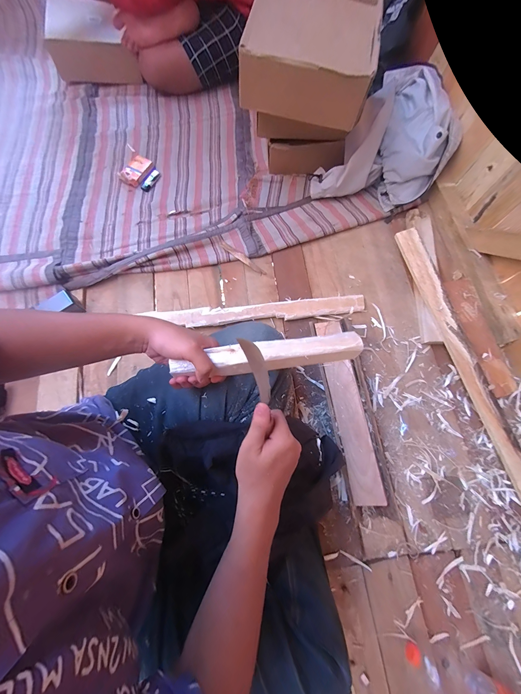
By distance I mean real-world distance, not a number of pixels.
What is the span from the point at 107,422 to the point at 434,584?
2.231 feet

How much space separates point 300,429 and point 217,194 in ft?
2.295

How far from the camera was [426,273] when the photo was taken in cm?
61.9

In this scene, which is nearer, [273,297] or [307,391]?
[307,391]

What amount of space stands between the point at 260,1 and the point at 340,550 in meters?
1.126

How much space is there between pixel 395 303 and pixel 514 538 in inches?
21.60

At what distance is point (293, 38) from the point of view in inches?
21.74

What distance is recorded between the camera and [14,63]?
87.9 cm

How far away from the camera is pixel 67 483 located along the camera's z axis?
0.777 ft

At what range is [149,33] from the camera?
29.78 inches

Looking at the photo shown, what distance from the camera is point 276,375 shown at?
1.279ft

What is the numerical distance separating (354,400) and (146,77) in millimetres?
1223

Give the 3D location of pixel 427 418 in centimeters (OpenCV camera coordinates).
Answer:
(37.8, 16.1, 58.5)

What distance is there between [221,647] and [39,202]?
106.1 centimetres

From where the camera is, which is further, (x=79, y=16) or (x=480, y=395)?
(x=79, y=16)

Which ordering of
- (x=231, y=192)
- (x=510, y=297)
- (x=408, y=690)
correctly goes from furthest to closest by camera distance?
(x=231, y=192)
(x=510, y=297)
(x=408, y=690)

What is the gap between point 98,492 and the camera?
26.9 centimetres

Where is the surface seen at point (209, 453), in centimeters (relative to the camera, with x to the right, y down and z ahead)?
(-7.4, 15.5, 37.6)

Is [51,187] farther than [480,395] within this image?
Yes

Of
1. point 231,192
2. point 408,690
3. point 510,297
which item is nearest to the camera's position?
point 408,690

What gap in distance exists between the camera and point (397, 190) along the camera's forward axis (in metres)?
0.715

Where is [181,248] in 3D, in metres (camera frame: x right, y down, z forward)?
(-0.213, -0.265, 0.691)

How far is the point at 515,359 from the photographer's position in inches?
23.71
